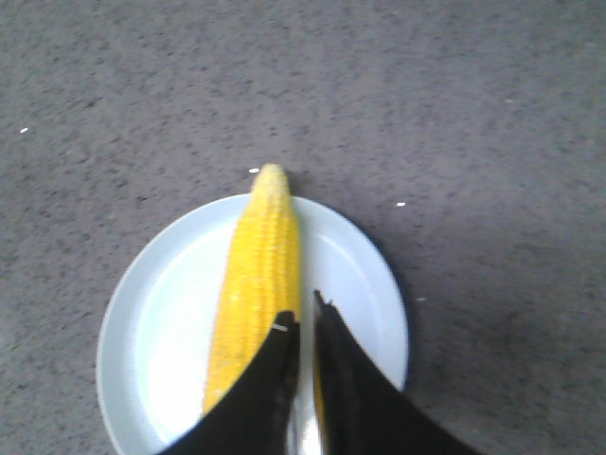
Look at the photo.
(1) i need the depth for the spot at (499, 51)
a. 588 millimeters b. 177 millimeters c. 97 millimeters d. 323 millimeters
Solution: d
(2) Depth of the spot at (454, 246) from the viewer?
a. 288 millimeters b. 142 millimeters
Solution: a
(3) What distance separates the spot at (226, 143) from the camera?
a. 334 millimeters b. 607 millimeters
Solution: a
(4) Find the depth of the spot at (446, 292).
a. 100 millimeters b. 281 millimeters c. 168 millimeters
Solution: b
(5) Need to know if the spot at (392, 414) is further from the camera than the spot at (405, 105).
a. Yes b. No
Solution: b
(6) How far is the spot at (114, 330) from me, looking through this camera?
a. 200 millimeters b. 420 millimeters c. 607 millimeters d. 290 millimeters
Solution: d
